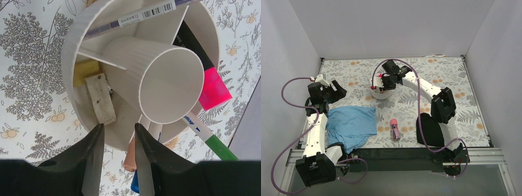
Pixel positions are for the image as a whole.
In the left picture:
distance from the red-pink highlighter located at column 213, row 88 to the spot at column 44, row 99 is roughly 19 cm
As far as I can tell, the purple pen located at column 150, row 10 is 16 cm from the camera.
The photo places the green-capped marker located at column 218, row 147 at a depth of 19 cm.
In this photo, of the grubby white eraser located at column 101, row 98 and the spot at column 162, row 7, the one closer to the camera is the spot at column 162, row 7.
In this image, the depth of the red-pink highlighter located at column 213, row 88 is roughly 17 cm.
